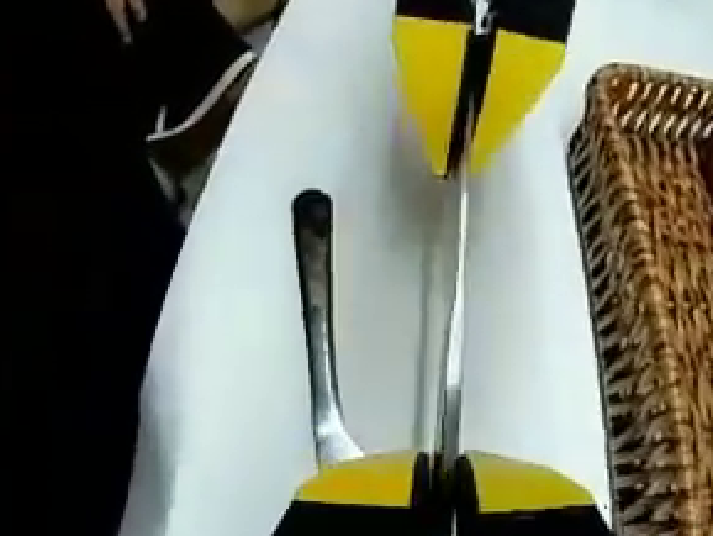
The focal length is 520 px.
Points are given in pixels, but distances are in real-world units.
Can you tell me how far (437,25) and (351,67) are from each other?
19.1 cm

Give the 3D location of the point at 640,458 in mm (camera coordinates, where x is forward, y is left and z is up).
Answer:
(153, -95, -68)

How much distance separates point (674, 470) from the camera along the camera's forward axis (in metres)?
0.13

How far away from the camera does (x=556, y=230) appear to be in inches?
9.20

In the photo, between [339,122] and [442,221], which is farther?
[339,122]

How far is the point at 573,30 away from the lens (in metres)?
0.33

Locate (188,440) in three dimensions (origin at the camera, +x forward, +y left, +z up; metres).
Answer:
(0.188, 0.067, -0.067)

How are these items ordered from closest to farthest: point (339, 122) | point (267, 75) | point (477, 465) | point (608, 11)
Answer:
point (477, 465) → point (339, 122) → point (267, 75) → point (608, 11)

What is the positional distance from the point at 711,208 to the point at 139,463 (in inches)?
11.81

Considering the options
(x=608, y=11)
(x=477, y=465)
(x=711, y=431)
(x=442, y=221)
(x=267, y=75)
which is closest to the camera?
(x=477, y=465)

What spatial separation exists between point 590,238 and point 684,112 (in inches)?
4.07

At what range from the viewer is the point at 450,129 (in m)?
0.14

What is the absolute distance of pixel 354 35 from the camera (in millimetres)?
323

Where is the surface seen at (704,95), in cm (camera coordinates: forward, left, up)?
(22.4, -18.5, 9.2)

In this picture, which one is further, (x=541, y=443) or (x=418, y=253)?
(x=418, y=253)

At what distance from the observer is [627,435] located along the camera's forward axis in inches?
6.44

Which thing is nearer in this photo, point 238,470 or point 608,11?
point 238,470

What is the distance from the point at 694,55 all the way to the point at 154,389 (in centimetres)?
42.2

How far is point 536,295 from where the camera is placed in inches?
8.52

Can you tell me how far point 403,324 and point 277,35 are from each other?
225mm

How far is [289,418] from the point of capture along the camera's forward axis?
0.19m

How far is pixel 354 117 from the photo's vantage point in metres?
0.28

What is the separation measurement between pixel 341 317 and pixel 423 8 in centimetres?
12.9
